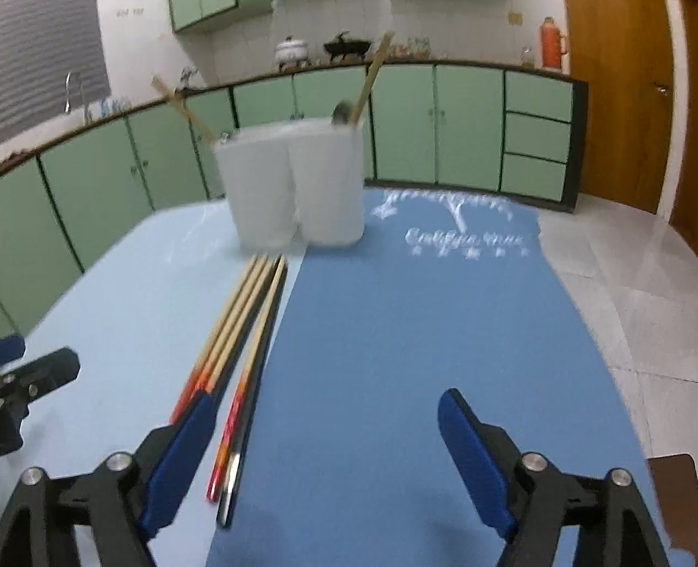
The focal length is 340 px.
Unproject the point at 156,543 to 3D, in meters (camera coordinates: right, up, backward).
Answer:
(-0.098, -0.133, -0.113)

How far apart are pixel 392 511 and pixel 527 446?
84 millimetres

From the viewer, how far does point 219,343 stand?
233mm

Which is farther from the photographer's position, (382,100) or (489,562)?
(382,100)

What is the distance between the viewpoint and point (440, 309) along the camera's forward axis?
0.834 feet

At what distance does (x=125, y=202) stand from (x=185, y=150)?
1.675ft

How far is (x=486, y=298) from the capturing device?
0.261 metres

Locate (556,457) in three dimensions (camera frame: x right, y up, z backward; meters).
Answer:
(0.119, -0.094, -0.143)

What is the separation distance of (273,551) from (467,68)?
1889mm

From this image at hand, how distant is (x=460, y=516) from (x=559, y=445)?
0.074 metres

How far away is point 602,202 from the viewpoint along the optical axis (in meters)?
1.804

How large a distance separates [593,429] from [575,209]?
6.674ft

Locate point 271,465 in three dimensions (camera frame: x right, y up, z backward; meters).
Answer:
(-0.041, -0.097, -0.157)

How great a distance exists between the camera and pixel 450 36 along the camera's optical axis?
1.692 metres

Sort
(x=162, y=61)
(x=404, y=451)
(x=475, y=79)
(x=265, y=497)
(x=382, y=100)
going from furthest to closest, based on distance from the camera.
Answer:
(x=162, y=61) > (x=382, y=100) > (x=475, y=79) > (x=404, y=451) > (x=265, y=497)

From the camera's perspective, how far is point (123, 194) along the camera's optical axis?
1312 mm

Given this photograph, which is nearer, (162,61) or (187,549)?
(187,549)

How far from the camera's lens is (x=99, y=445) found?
0.522 ft

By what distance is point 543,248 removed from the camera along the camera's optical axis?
131.3cm

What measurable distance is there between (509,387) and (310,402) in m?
0.126

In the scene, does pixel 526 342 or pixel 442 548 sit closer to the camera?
pixel 442 548

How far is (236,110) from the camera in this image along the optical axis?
1.973 m

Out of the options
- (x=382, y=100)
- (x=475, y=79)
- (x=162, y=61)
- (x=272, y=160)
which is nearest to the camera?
(x=272, y=160)
